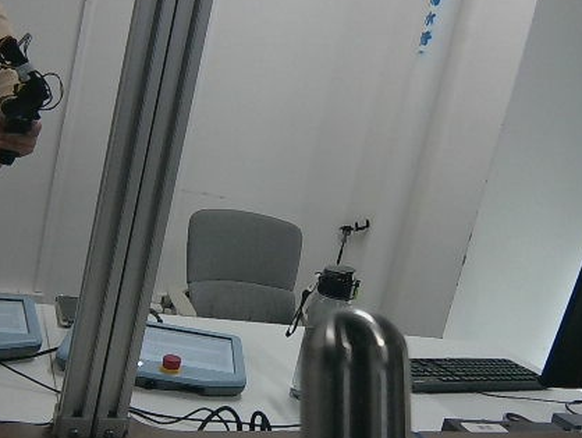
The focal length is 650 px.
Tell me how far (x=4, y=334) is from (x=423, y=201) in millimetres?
1968

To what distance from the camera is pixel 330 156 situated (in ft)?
9.704

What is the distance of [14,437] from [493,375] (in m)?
1.095

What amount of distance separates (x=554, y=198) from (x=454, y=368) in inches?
55.84

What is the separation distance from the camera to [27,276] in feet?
8.369

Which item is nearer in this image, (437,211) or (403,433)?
(403,433)

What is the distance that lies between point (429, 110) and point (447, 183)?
1.102 ft

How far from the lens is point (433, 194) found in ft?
8.703

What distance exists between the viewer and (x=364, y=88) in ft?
9.689

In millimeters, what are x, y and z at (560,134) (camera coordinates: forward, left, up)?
(2513, -1050, 328)

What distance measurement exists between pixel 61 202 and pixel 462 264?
5.130 ft

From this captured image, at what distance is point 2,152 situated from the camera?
55.22 inches

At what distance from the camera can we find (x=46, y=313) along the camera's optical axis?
4.095 ft

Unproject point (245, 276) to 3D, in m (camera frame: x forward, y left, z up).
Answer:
(2.323, 0.162, -0.208)

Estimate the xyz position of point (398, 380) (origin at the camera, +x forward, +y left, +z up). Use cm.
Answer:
(11.7, -2.0, -3.0)

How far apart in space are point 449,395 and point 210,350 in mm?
491

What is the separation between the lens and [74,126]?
251.1cm

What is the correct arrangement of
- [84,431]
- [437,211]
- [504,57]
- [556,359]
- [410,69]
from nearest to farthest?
1. [84,431]
2. [556,359]
3. [504,57]
4. [437,211]
5. [410,69]

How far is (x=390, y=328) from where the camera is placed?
4.79 inches

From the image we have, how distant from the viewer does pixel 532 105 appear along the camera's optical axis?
7.971 ft

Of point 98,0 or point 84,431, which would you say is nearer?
point 84,431

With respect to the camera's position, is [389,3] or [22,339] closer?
[22,339]

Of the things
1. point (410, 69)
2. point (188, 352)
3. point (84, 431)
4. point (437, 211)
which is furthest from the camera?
point (410, 69)
